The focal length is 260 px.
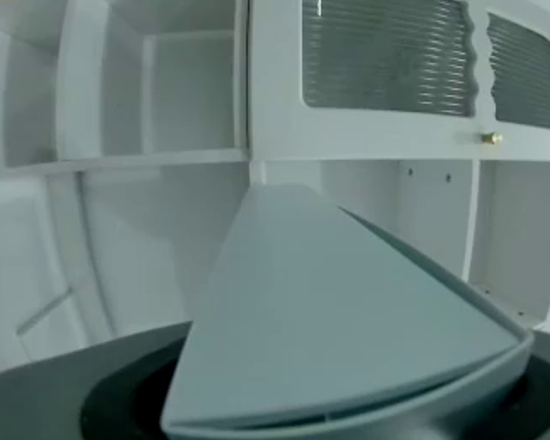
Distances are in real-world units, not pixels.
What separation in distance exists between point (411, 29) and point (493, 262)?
0.69 meters

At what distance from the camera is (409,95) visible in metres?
0.28

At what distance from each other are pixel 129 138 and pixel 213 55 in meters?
0.24

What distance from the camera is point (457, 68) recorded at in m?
0.27

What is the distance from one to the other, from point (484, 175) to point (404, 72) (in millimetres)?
508

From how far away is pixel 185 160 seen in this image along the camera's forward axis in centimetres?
30.4

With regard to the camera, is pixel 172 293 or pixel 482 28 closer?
pixel 482 28

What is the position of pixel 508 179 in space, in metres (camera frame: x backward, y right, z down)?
(-0.505, 0.619, -0.097)

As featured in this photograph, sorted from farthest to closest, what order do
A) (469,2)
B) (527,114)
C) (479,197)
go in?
(479,197), (527,114), (469,2)

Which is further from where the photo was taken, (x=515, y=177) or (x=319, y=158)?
(x=515, y=177)

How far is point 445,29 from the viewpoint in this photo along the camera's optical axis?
0.25 metres

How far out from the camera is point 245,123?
293mm

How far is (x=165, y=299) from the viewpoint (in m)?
0.63

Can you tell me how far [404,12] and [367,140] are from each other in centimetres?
19.3

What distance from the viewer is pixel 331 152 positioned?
0.29 m

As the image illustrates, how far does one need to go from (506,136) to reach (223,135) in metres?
0.53

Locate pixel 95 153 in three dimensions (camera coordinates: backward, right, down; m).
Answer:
(-0.373, -0.284, -0.095)

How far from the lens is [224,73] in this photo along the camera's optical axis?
0.49 metres

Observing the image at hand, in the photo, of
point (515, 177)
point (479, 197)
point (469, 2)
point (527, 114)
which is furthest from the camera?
point (479, 197)

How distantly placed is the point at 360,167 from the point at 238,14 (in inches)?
15.85

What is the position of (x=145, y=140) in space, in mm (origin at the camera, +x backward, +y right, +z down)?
(-528, -283, -163)

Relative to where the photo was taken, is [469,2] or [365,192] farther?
[365,192]

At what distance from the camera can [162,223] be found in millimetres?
581
